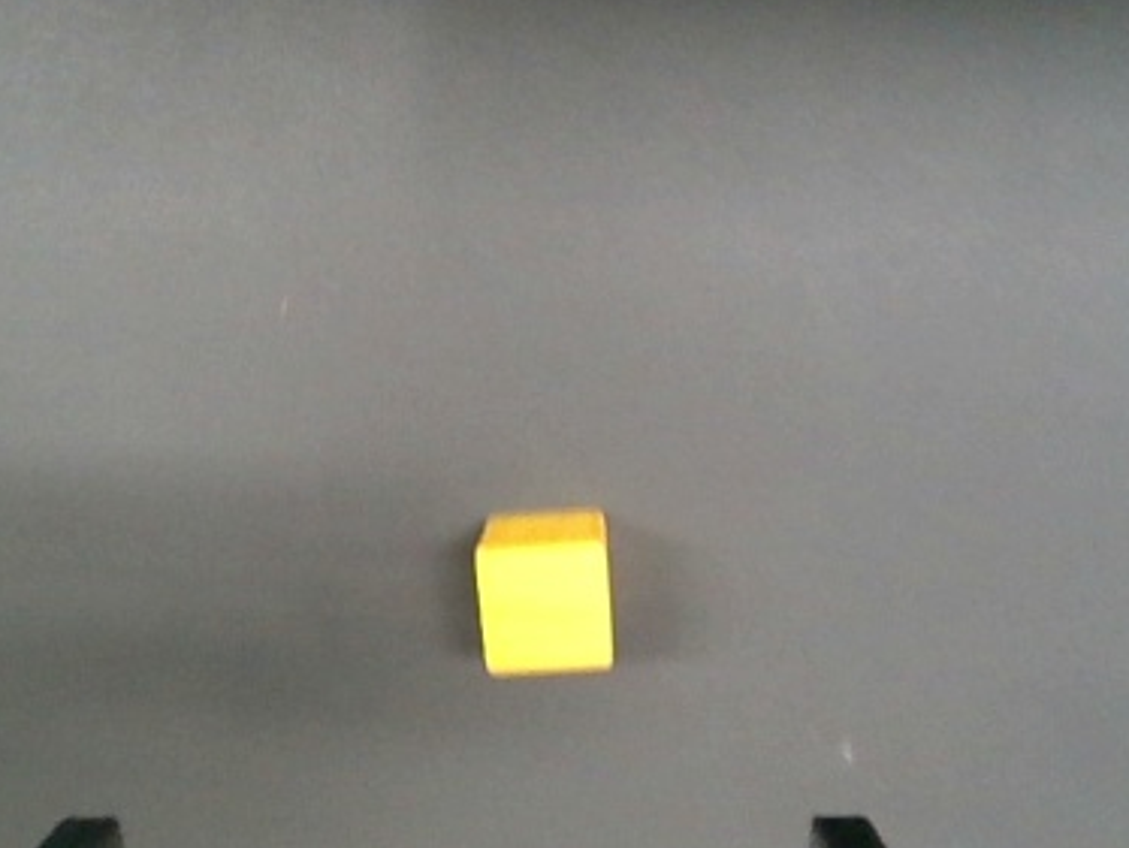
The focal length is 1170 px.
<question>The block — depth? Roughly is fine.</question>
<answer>Approximately 45 cm</answer>
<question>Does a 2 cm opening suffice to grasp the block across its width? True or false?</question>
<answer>False</answer>
